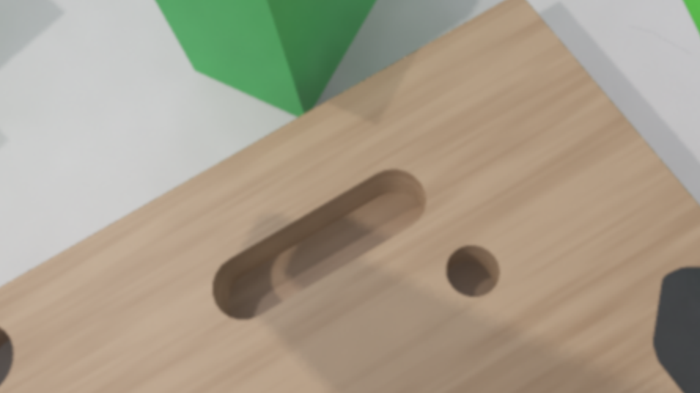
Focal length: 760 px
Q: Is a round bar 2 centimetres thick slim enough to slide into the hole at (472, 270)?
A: no
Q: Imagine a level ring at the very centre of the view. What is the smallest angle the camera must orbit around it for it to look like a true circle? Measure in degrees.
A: roughly 20 deg
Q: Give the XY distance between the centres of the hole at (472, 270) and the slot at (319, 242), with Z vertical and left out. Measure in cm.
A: roughly 3 centimetres
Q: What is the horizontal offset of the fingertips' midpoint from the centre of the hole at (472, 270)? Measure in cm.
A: roughly 4 centimetres
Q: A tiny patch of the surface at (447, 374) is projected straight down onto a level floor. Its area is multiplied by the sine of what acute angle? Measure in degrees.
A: roughly 90 deg
